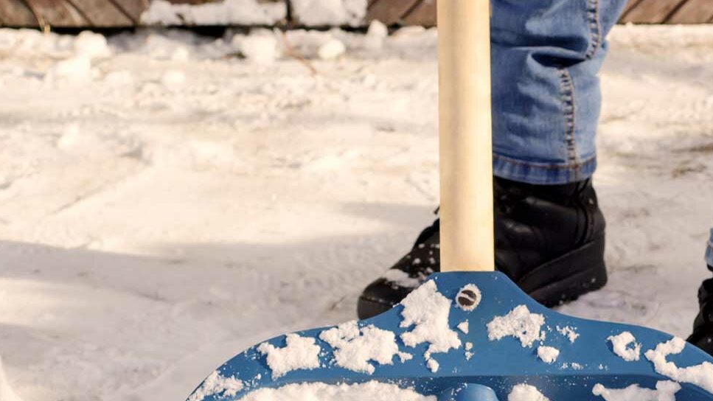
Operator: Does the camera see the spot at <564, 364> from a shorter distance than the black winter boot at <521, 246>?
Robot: Yes.
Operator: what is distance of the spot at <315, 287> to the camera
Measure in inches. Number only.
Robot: 83.7
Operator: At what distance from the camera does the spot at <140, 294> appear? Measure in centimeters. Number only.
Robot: 211.4
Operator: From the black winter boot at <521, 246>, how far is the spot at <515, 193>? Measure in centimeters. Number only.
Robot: 6.6
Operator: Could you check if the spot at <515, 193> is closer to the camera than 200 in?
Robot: Yes.
